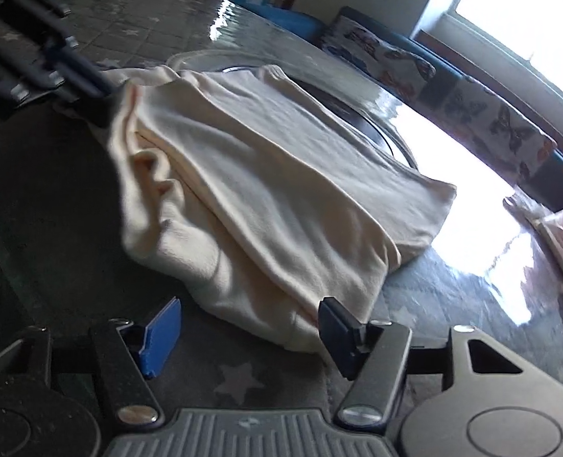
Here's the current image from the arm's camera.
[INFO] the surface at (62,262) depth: 158mm
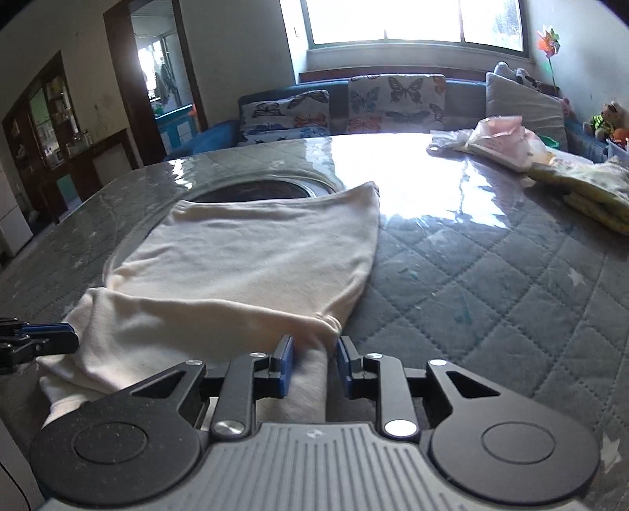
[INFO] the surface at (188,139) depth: 3135mm
